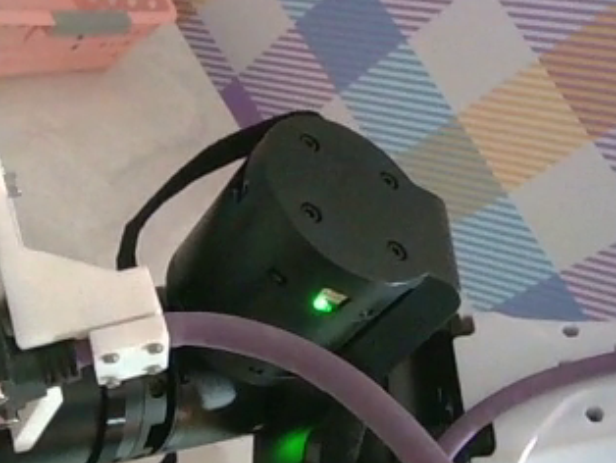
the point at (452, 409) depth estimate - 0.268 metres
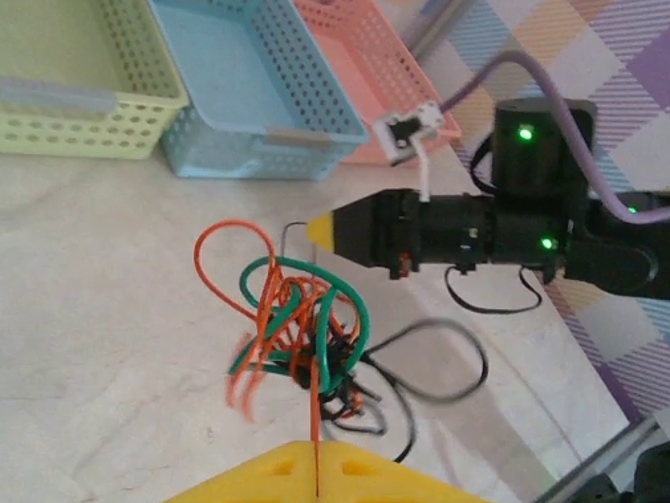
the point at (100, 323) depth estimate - 0.368 metres
